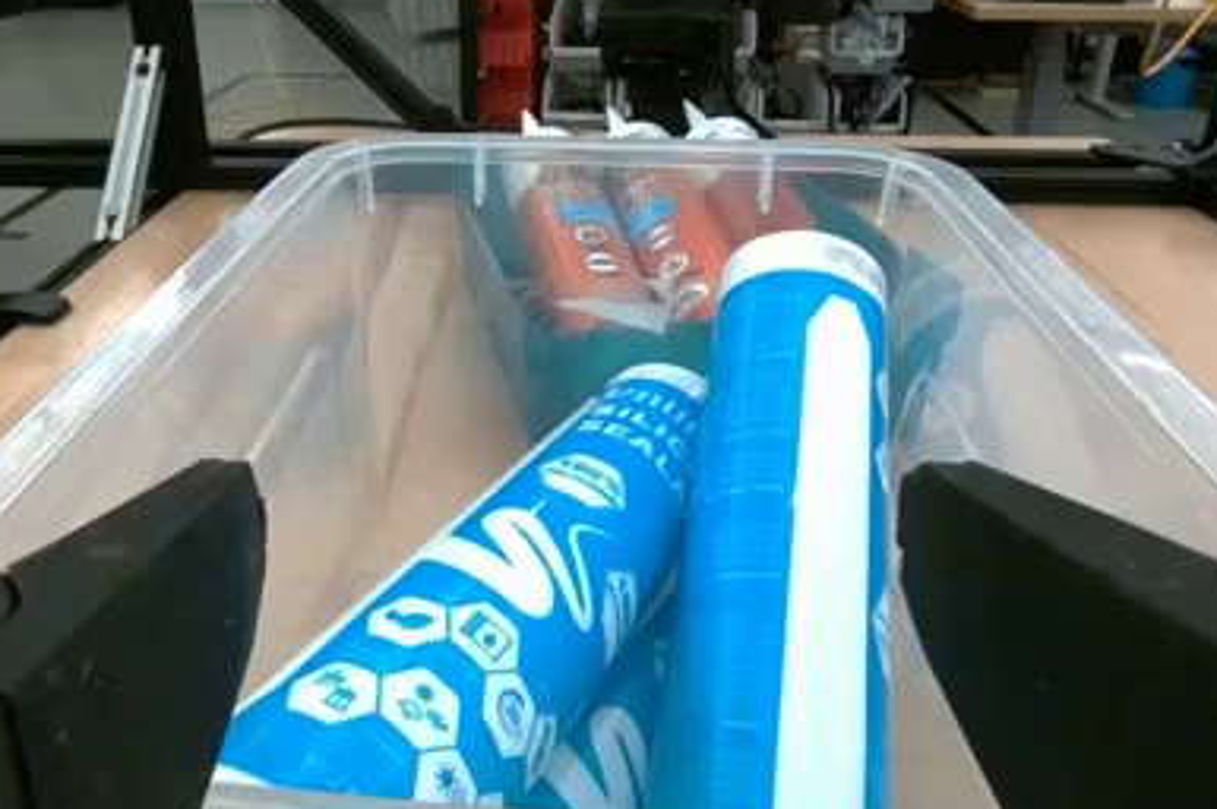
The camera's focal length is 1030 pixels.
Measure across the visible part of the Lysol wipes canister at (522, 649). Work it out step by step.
Physical span ≈ 4.2 cm
Opposite edges: (430, 544), (581, 715)
Span in pixels = √((581 − 430)² + (715 − 544)²) = 228 px
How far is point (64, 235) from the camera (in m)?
0.737
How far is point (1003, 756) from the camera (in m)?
0.087
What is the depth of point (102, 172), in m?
0.801
